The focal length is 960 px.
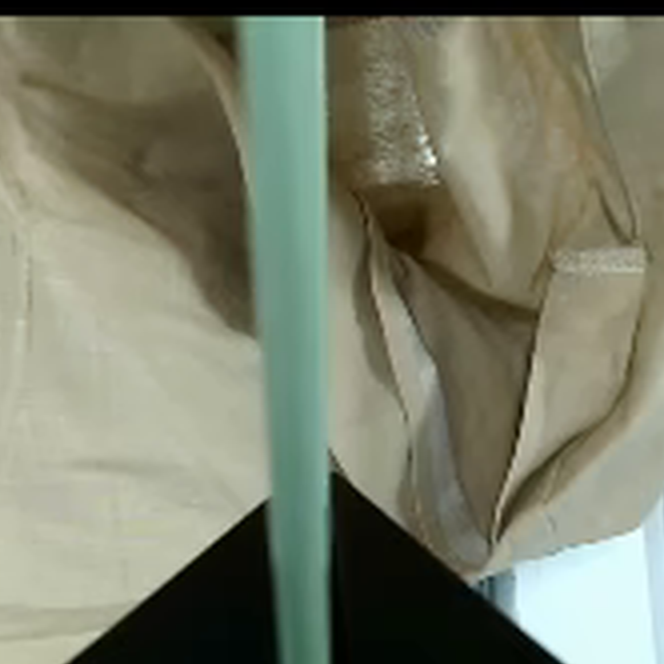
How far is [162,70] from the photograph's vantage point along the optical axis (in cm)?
31.5

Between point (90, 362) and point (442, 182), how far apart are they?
14.0cm

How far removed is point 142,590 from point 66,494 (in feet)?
0.124

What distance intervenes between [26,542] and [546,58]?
22.0cm

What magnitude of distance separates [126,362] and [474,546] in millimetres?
133

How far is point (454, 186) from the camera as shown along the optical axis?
33.2 cm

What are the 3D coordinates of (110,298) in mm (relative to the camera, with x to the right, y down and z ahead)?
(-69, -11, 297)

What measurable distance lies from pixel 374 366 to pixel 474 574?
0.260 ft

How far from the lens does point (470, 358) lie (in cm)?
34.3

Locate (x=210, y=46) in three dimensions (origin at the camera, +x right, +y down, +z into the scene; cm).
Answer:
(-3.8, -8.9, 29.9)

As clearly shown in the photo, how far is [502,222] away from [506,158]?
2.2 centimetres

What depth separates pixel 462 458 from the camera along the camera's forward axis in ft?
1.097

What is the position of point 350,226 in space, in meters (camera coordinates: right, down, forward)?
(0.006, -0.037, 0.334)

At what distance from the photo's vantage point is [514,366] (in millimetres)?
348

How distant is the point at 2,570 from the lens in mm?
280

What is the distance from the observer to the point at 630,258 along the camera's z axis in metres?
0.333

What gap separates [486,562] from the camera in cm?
32.7

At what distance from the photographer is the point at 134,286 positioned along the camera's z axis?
0.988 ft
